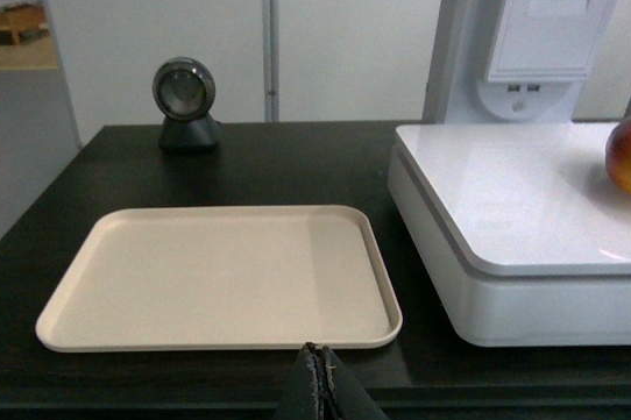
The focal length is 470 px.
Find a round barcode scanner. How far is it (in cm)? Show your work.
Location: (183, 80)
Edge pixels: (180, 57), (190, 153)
Span in pixels = √((190 − 180)² + (153 − 57)²) = 97 px
Actual span ≈ 13.7 cm
Depth = focal length × actual span / span in pixels = 470 × 13.7 / 97 = 66.4 cm
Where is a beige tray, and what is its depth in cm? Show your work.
Location: (245, 276)
Edge pixels: (62, 280), (387, 276)
Span in pixels = √((387 − 62)² + (280 − 276)²) = 325 px
Actual span ≈ 30.8 cm
Depth = focal length × actual span / span in pixels = 470 × 30.8 / 325 = 44.5 cm
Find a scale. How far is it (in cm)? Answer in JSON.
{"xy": [534, 286], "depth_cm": 32.7}
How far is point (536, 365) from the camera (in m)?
0.357
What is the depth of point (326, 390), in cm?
8.3
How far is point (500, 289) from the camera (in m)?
0.328
